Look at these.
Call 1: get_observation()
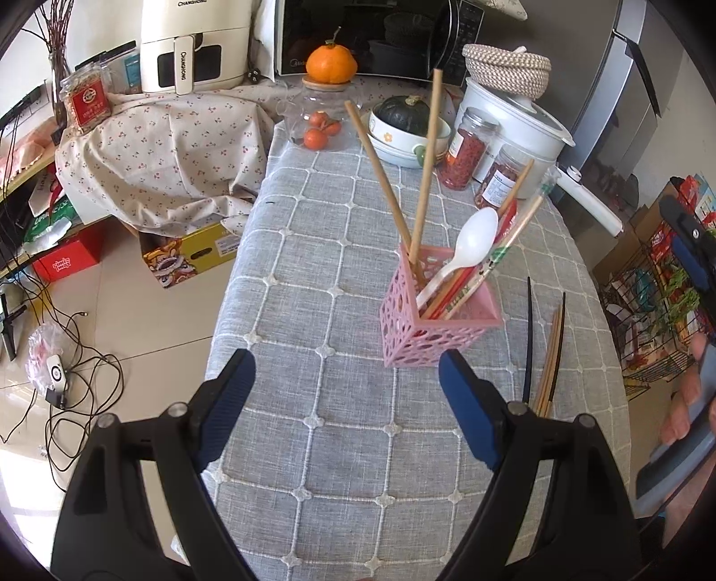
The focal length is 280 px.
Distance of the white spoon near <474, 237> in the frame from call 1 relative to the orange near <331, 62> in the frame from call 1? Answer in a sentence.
The straight-line distance between the orange near <331, 62> in the frame from call 1 and the white spoon near <474, 237> in the frame from call 1 is 339 mm.

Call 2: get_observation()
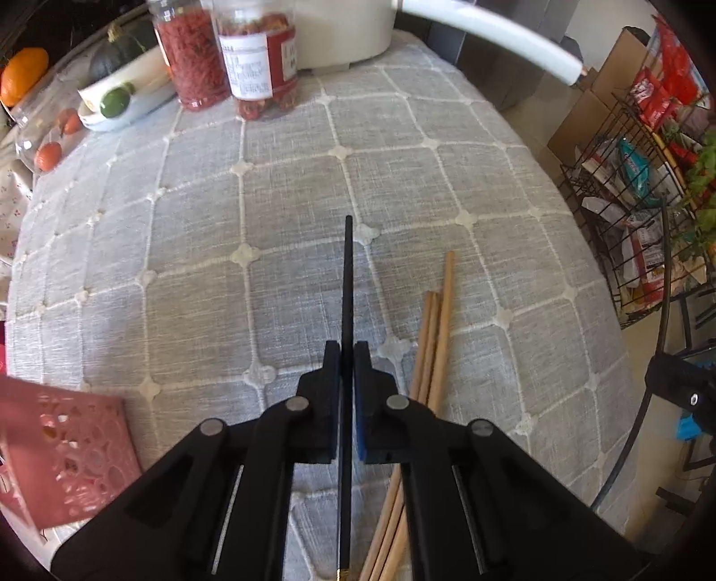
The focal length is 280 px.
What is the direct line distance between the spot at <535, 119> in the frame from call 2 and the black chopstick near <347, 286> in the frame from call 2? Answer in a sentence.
From the spot at <535, 119> in the frame from call 2 to the black chopstick near <347, 286> in the frame from call 2 it is 1137 mm.

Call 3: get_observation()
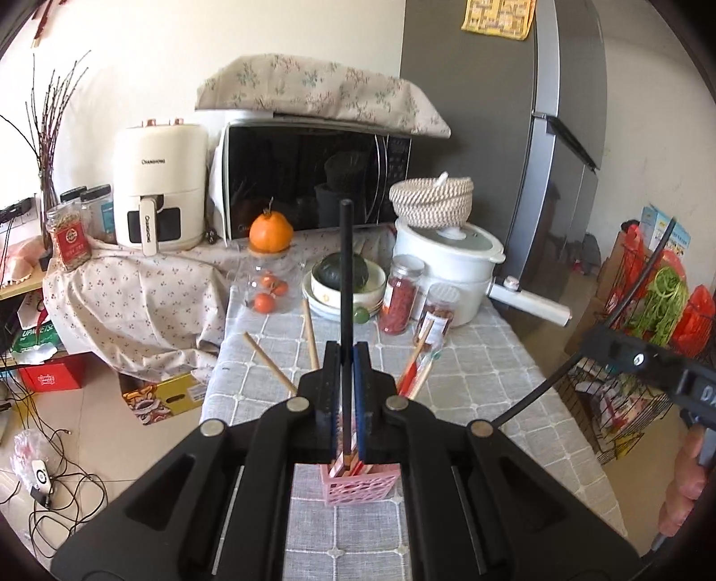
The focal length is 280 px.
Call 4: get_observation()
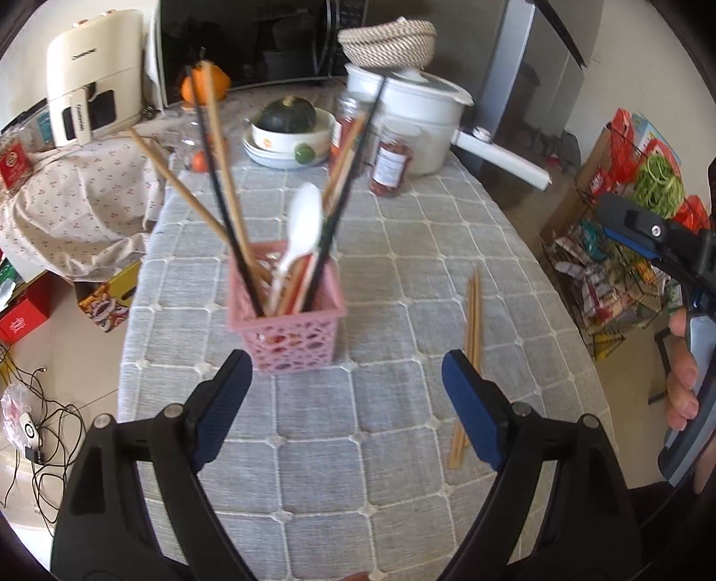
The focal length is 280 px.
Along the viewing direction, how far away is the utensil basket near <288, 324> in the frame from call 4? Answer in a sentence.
The utensil basket near <288, 324> in the frame from call 4 is at a depth of 168 mm.

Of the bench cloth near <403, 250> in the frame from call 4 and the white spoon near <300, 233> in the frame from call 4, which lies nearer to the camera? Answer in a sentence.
Depth-wise, of the bench cloth near <403, 250> in the frame from call 4 and the white spoon near <300, 233> in the frame from call 4, the nearer is the white spoon.

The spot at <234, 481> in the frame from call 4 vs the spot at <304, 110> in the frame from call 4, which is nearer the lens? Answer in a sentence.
Comparing the spot at <234, 481> in the frame from call 4 and the spot at <304, 110> in the frame from call 4, the smaller distance from the camera belongs to the spot at <234, 481> in the frame from call 4.

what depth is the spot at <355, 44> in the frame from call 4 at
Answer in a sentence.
Relative to the camera, the spot at <355, 44> in the frame from call 4 sits at a depth of 332 mm.

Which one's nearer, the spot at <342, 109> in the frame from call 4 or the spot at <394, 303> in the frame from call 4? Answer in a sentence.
The spot at <342, 109> in the frame from call 4 and the spot at <394, 303> in the frame from call 4 differ in depth, and the closer of them is the spot at <394, 303> in the frame from call 4.

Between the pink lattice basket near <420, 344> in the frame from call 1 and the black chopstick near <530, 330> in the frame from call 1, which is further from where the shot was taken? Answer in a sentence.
Comparing how far the black chopstick near <530, 330> in the frame from call 1 and the pink lattice basket near <420, 344> in the frame from call 1 are from the camera, the farther is the black chopstick.

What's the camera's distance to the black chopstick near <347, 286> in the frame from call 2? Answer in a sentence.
The distance from the camera to the black chopstick near <347, 286> in the frame from call 2 comes out to 136 mm.

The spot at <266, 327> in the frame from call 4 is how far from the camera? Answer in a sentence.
The spot at <266, 327> in the frame from call 4 sits 174 mm from the camera.

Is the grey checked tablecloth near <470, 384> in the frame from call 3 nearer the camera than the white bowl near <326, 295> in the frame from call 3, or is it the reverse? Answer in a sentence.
Measured from the camera, the closer of the grey checked tablecloth near <470, 384> in the frame from call 3 and the white bowl near <326, 295> in the frame from call 3 is the grey checked tablecloth.

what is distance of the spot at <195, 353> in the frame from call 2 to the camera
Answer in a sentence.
The distance between the lens and the spot at <195, 353> in the frame from call 2 is 132 mm.

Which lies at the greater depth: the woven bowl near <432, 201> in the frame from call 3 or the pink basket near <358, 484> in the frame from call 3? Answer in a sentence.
Checking the woven bowl near <432, 201> in the frame from call 3 against the pink basket near <358, 484> in the frame from call 3, the farther from the camera turns out to be the woven bowl.

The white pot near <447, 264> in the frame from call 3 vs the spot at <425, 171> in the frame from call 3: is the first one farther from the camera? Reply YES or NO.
NO

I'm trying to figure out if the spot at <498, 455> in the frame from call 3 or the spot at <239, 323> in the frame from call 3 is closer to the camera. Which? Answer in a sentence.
Comparing how far the spot at <498, 455> in the frame from call 3 and the spot at <239, 323> in the frame from call 3 are from the camera, the nearer is the spot at <498, 455> in the frame from call 3.

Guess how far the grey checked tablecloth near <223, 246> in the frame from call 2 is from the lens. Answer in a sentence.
The camera is separated from the grey checked tablecloth near <223, 246> in the frame from call 2 by 155 mm.

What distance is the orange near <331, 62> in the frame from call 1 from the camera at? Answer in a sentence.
The depth at the orange near <331, 62> in the frame from call 1 is 316 mm.

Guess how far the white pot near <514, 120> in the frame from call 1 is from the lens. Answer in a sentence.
The white pot near <514, 120> in the frame from call 1 is at a depth of 323 mm.

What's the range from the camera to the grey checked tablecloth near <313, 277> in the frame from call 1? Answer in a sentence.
Relative to the camera, the grey checked tablecloth near <313, 277> in the frame from call 1 sits at a depth of 303 mm.

